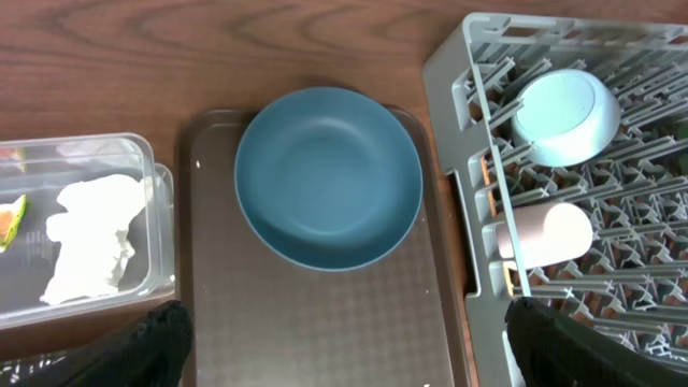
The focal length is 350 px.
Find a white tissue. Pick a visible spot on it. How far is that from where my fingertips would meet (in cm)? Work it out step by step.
Where the fingertips would meet: pixel (343, 317), depth: about 9.5 cm
White tissue: pixel (103, 202), depth: about 32.8 cm
Ahead = object depth - fingertip depth = 32.8 - 9.5 = 23.3 cm
Right of the fingertips: about -22.9 cm
Down from the fingertips: about -2.6 cm
Total distance = sqrt(ahead^2 + right^2 + down^2) = sqrt(23.3^2 + (-22.9)^2 + (-2.6)^2) = 32.8 cm
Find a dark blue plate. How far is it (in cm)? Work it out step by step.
Pixel: (328, 175)
Opposite edges: (235, 178), (421, 178)
Size in pixels = 421 - 235 = 186 px
Real size: about 20.1 cm
Distance = focal length * real size / size in pixels = 350 * 20.1 / 186 = 37.8 cm
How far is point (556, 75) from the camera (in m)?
0.409
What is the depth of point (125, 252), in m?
0.331
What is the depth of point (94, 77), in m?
0.387
